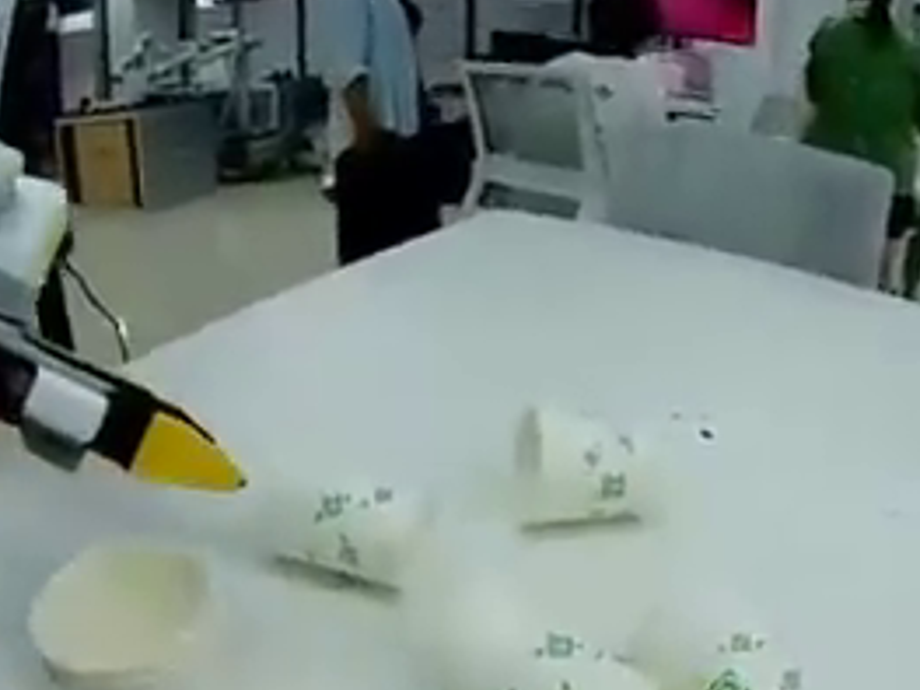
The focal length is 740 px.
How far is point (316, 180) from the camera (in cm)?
487.8
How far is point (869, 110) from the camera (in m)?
1.784
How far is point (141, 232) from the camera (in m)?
3.877
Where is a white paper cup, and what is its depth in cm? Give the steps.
Position in the image: (355, 530)
Edge pixels: (344, 485), (344, 576)
Apparent size = 576 - 485 = 91 px
Real size ≈ 5.0 cm
Distance = focal length · real size / apparent size = 740 · 5.0 / 91 = 40.7 cm
